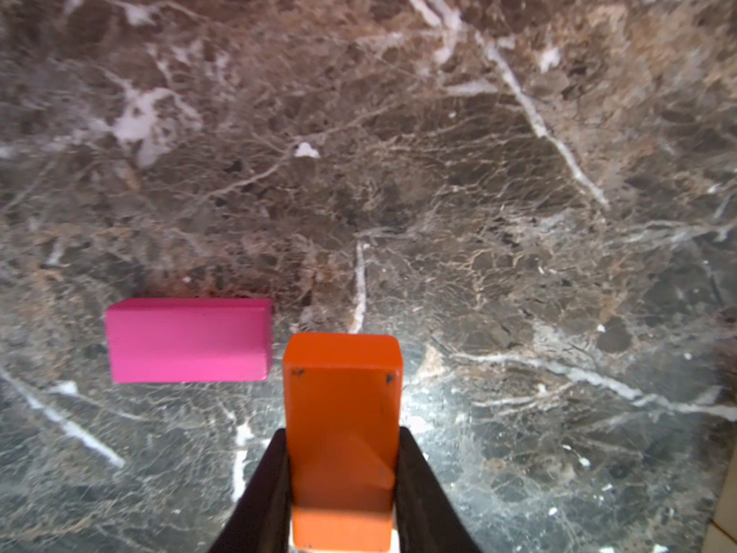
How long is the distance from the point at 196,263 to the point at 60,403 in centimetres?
8.7

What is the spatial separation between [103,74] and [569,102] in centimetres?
18.2

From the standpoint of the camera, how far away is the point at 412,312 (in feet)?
0.458

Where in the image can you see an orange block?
[340, 368]

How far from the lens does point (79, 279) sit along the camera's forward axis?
0.118 meters

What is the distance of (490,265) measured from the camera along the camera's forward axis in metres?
0.140

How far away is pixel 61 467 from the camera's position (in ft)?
0.432

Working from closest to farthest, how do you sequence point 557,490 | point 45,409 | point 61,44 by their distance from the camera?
point 61,44
point 45,409
point 557,490

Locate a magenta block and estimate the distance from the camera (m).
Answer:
(187, 340), 0.113 m

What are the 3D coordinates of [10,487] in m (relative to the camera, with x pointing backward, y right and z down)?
(-0.131, -0.166, 0.092)

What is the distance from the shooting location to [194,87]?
0.111 meters

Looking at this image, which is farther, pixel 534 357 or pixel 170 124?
pixel 534 357

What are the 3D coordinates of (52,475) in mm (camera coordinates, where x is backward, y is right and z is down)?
(-132, -146, 86)

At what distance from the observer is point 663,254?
0.490ft

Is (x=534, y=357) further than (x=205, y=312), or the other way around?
(x=534, y=357)

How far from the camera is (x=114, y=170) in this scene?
0.113 meters

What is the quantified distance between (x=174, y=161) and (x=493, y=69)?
0.130 m

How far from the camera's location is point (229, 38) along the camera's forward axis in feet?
0.360

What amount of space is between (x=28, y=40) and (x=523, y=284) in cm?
21.5
